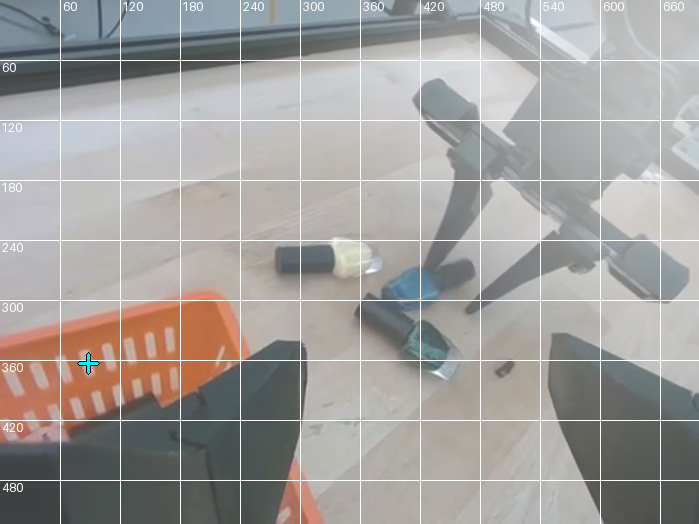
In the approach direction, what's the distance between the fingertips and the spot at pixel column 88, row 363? approximately 1.9 inches
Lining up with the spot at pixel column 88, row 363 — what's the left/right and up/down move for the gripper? left by 4.5 inches / down by 1.3 inches
